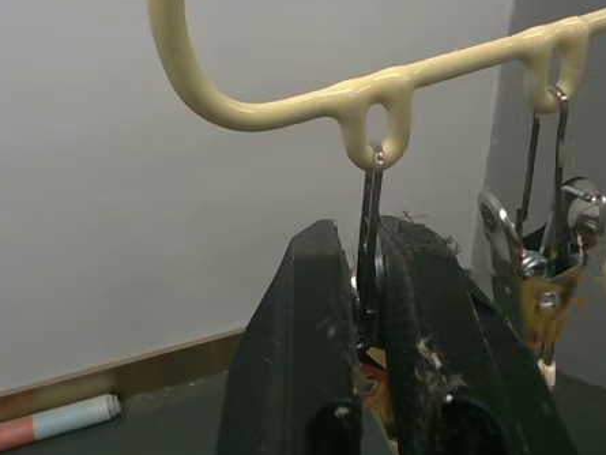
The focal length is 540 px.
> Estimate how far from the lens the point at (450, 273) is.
0.078 m
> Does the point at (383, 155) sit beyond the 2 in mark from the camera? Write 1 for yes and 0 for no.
1
